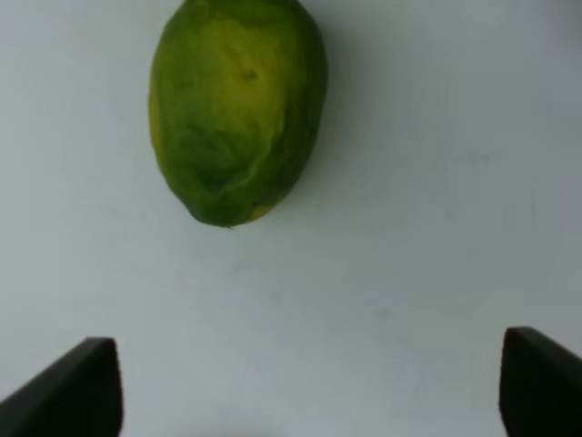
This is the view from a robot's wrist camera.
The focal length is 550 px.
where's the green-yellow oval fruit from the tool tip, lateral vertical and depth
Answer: 2.0 cm left, then 4.9 cm up, then 7.2 cm forward
